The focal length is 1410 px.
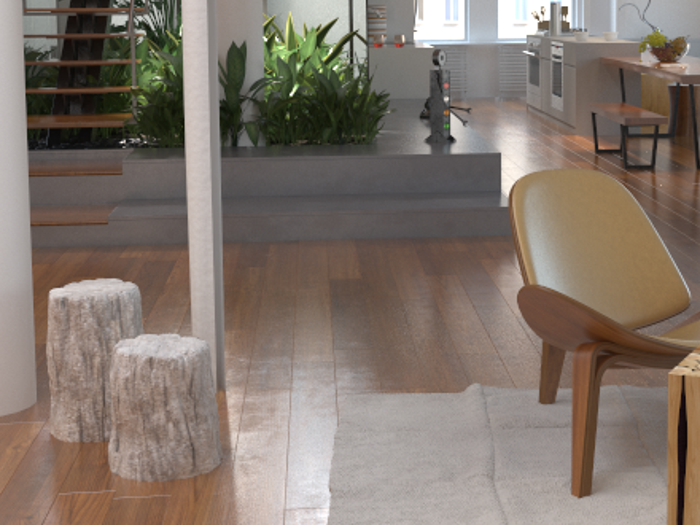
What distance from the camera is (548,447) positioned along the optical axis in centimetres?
396

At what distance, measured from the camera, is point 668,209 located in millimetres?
8166

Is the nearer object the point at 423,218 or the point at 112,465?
the point at 112,465

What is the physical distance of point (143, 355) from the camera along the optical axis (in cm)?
379

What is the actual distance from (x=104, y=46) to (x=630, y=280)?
237 inches

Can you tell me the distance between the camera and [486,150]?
317 inches

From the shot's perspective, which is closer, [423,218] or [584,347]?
[584,347]

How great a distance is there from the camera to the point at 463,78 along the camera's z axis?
17126mm

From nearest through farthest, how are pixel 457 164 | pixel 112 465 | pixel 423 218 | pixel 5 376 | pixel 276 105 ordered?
pixel 112 465, pixel 5 376, pixel 423 218, pixel 457 164, pixel 276 105

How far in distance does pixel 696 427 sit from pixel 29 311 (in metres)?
2.43

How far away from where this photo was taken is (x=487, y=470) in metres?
3.73

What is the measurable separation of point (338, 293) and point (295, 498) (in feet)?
8.08

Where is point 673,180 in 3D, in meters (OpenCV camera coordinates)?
(2.19, -0.55, 9.40)

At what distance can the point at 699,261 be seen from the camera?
6.57 metres

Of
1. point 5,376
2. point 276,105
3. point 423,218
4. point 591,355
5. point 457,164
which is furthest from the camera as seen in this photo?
point 276,105

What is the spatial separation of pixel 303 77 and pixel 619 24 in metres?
8.74

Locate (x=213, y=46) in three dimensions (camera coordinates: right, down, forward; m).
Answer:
(-0.43, -0.68, 4.50)

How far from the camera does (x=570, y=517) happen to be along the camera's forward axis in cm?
344

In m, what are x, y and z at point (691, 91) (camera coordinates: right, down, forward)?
(2.43, -1.21, 9.85)

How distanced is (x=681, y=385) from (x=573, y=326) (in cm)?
88

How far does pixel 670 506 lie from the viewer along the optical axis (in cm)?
280

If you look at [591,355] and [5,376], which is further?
[5,376]

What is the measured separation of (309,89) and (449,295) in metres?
3.10
